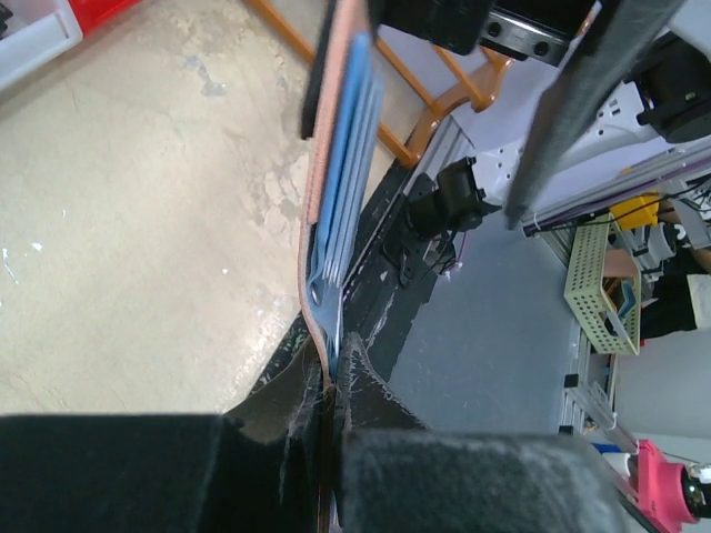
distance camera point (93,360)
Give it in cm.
36.3 cm
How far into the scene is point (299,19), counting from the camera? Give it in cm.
65.5 cm
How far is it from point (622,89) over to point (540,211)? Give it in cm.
50.4 cm
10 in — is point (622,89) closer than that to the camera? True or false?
false
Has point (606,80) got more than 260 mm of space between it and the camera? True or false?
false
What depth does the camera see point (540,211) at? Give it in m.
0.923 m
